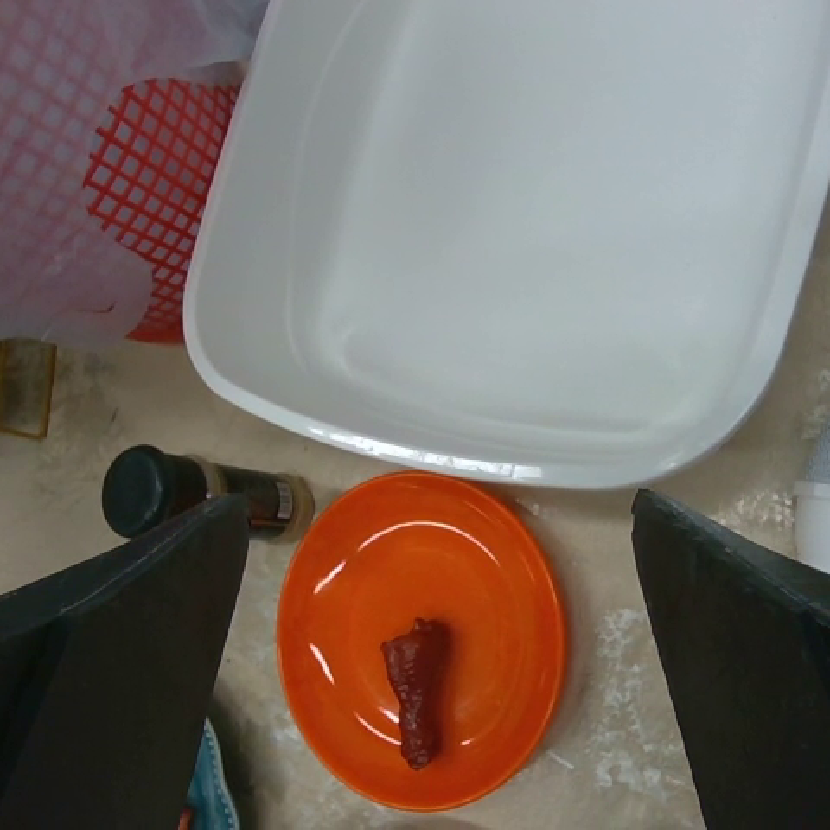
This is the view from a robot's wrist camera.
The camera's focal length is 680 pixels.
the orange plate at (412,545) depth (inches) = 13.1
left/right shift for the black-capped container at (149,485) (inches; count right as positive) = -4.8
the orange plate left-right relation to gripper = left
